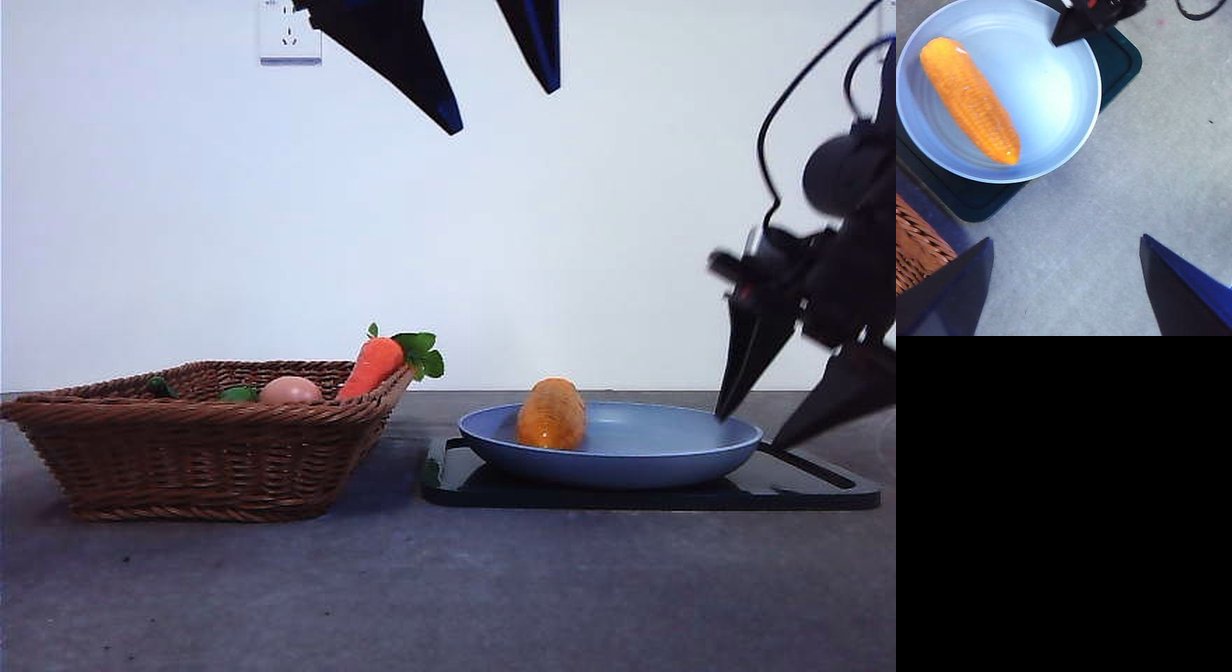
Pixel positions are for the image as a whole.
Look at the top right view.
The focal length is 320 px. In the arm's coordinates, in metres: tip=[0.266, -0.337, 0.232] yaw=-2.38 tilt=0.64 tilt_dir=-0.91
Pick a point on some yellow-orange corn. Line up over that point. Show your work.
Yellow-orange corn: pixel (970, 100)
Spot straight below the gripper: (1055, 253)
Gap right in the picture ≈ -0.081 m
Gap up in the picture ≈ 0.137 m
Picture right, in the arm's axes = (cos(yaw), sin(yaw)) = (cos(-2.38), sin(-2.38)) = (-0.724, -0.690)
Picture up, in the arm's axes = (-sin(yaw), cos(yaw)) = (0.690, -0.724)
Move = gap right × picture right + gap up × picture up = -0.081 × (-0.724, -0.690) + 0.137 × (0.690, -0.724) = (0.153, -0.043) m
Target = tip + move = (0.266, -0.337) + (0.153, -0.043) = (0.419, -0.380) m
Distance to move = √(0.153² + (-0.043)²) = 0.159 m
Already lined up (within 0.02 m)? 0.159 ≥ 0.02, so no
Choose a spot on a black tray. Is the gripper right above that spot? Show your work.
Black tray: pixel (1118, 63)
Spot straight below the gripper: (1055, 253)
Gap right in the picture ≈ 0.074 m
Gap up in the picture ≈ 0.215 m
Picture right, in the arm's axes = (cos(yaw), sin(yaw)) = (cos(-2.38), sin(-2.38)) = (-0.724, -0.690)
Picture up, in the arm's axes = (-sin(yaw), cos(yaw)) = (0.690, -0.724)
Move = gap right × picture right + gap up × picture up = 0.074 × (-0.724, -0.690) + 0.215 × (0.690, -0.724) = (0.095, -0.207) m
Target = tip + move = (0.266, -0.337) + (0.095, -0.207) = (0.361, -0.544) m
Distance to move = √(0.095² + (-0.207)²) = 0.228 m
Lined up (within 0.02 m)? 0.228 ≥ 0.02, so no
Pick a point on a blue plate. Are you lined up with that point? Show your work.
Blue plate: pixel (1049, 92)
Spot straight below the gripper: (1055, 253)
Gap right in the picture ≈ -0.008 m
Gap up in the picture ≈ 0.176 m
Picture right, in the arm's axes = (cos(yaw), sin(yaw)) = (cos(-2.38), sin(-2.38)) = (-0.724, -0.690)
Picture up, in the arm's axes = (-sin(yaw), cos(yaw)) = (0.690, -0.724)
Move = gap right × picture right + gap up × picture up = -0.008 × (-0.724, -0.690) + 0.176 × (0.690, -0.724) = (0.127, -0.122) m
Target = tip + move = (0.266, -0.337) + (0.127, -0.122) = (0.393, -0.459) m
Distance to move = √(0.127² + (-0.122)²) = 0.176 m
Lined up (within 0.02 m)? 0.176 ≥ 0.02, so no
